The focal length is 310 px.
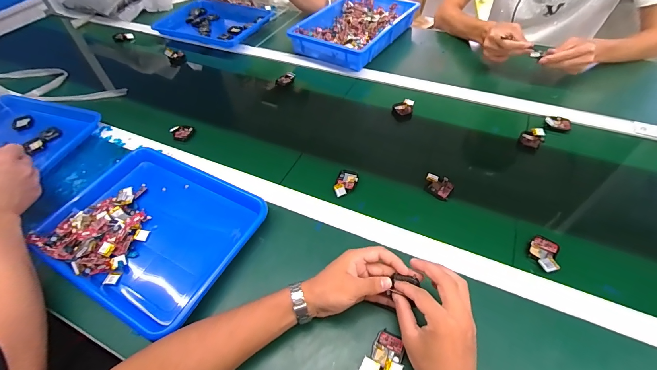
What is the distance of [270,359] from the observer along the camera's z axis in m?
0.40

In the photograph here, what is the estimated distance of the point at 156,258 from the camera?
1.618 ft

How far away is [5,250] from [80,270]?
0.296 feet

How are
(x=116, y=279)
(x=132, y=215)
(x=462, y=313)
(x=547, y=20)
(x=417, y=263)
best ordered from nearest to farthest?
(x=462, y=313), (x=417, y=263), (x=116, y=279), (x=132, y=215), (x=547, y=20)

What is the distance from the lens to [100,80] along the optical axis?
4.173 feet

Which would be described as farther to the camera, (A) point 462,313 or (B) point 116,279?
(B) point 116,279

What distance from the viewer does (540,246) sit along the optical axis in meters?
0.47

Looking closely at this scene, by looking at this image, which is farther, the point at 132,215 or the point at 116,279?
the point at 132,215

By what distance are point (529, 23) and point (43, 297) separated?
1253mm

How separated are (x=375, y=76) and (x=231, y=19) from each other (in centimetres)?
56.3

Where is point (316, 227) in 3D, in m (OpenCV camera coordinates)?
(-0.020, 0.072, 0.525)

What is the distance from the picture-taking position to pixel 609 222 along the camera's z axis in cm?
72.8

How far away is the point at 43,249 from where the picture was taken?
485 millimetres

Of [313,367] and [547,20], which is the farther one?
[547,20]

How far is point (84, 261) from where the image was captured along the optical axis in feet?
1.53

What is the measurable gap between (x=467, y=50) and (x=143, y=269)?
0.93m

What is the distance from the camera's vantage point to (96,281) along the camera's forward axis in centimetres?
47.0

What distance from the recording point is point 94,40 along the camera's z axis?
115.5 centimetres

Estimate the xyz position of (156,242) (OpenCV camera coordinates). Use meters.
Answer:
(-0.283, 0.095, 0.511)

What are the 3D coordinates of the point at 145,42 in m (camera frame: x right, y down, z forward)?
(-0.666, -0.520, 1.130)

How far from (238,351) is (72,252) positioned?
13.15 inches

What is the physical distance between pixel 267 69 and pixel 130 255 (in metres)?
0.86

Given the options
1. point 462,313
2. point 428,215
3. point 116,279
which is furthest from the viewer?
point 428,215
